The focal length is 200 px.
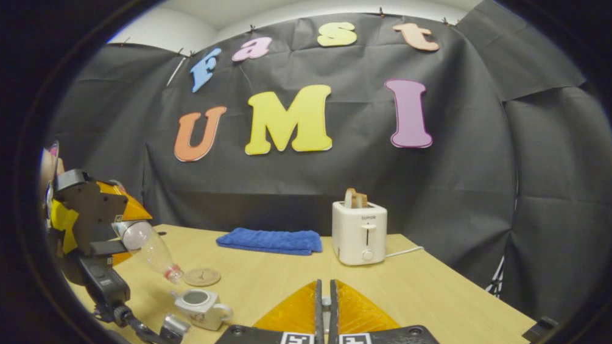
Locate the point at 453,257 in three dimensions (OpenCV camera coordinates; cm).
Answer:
(53.6, 34.2, 49.3)

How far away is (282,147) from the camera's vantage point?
2.525 ft

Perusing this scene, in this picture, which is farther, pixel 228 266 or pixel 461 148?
pixel 461 148

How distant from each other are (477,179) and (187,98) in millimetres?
1543

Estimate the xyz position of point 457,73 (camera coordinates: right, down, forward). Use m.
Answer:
(0.620, -0.526, 0.544)

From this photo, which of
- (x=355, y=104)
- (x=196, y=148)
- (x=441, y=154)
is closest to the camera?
(x=441, y=154)

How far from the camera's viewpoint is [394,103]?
639mm

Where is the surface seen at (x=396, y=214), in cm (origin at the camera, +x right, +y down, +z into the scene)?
(33.6, 17.5, 64.8)

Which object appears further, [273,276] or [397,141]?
[397,141]

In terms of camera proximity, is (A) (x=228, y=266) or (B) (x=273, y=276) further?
(A) (x=228, y=266)

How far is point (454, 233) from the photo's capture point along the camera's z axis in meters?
0.517

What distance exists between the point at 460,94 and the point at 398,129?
0.353 meters

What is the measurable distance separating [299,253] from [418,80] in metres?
0.854

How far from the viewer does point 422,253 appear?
17.75 inches

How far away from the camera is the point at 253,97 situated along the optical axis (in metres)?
0.838

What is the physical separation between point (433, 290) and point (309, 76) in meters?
0.959

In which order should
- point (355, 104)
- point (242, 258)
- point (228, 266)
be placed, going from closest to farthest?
1. point (228, 266)
2. point (242, 258)
3. point (355, 104)

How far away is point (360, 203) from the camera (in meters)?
0.536

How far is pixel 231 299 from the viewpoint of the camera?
10.96 inches

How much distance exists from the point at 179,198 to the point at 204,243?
39.7 cm

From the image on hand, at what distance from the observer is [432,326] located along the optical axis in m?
0.147

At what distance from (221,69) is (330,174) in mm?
974

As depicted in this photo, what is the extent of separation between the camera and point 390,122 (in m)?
0.643
